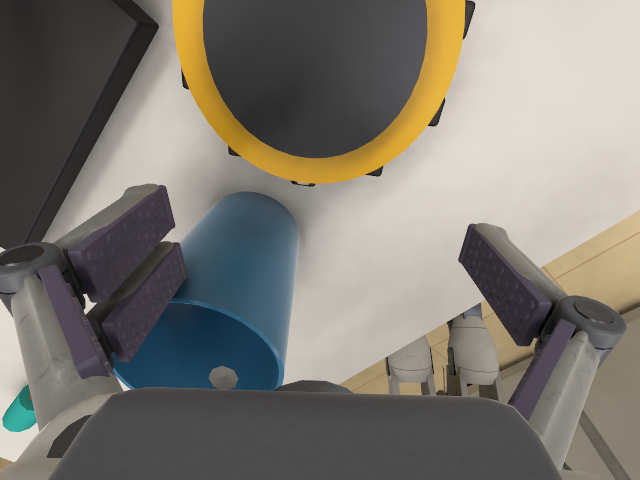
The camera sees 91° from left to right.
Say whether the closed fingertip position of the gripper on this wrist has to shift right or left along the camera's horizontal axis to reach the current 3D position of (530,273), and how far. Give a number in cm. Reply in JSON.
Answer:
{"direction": "right", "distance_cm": 6.5}

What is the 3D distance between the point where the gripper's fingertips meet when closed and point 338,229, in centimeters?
12.9

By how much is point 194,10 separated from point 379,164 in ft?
0.324

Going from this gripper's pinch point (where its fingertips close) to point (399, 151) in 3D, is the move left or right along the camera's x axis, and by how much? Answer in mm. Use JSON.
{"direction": "right", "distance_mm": 37}

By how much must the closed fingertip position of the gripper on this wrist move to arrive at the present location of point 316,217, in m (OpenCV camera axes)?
(-0.003, -0.017, 0.123)

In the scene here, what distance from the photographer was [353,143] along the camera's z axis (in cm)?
13.0

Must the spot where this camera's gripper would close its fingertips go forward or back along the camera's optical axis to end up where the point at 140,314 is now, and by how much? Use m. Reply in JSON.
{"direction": "back", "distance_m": 0.026}

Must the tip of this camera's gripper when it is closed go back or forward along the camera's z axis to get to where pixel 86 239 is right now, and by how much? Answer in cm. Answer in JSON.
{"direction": "back", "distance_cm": 4.7}

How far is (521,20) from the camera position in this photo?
182mm

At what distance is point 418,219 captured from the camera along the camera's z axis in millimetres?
252

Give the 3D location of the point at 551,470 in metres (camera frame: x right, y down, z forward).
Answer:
(0.014, 0.014, 0.019)

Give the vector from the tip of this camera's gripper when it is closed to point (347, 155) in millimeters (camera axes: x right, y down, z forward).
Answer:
(13, -39, 17)

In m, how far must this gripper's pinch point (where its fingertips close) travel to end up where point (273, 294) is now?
0.051

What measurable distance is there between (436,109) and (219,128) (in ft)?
0.323

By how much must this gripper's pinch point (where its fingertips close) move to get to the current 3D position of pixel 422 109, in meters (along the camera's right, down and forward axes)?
(0.045, -0.056, 0.005)

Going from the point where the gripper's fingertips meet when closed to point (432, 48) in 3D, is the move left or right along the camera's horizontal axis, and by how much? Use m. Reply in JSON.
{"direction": "right", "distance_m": 0.045}

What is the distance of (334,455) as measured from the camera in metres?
0.019

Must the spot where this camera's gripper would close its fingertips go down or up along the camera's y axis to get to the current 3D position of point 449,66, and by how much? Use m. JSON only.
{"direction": "up", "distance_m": 0.070}

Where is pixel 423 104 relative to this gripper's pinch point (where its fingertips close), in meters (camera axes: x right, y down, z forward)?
(0.045, -0.058, 0.004)
